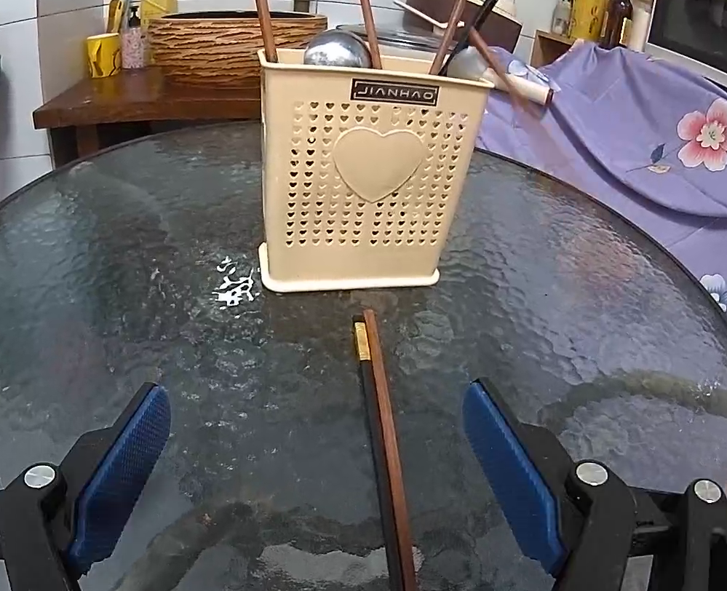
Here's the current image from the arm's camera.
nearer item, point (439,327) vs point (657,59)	point (439,327)
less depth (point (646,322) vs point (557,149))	point (646,322)
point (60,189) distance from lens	385mm
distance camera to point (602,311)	350mm
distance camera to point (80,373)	220mm
